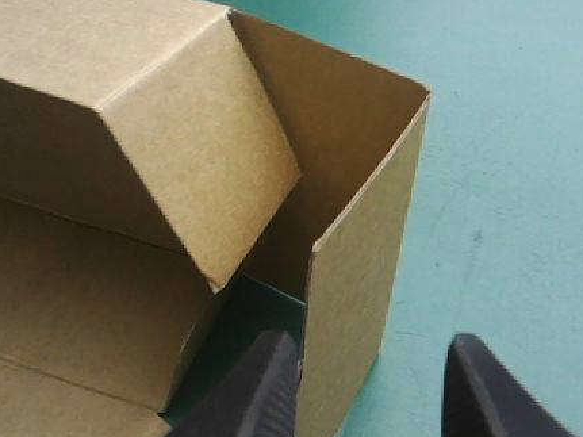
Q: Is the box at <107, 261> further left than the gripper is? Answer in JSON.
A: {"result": true}
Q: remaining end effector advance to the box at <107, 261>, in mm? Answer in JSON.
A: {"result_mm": 278}
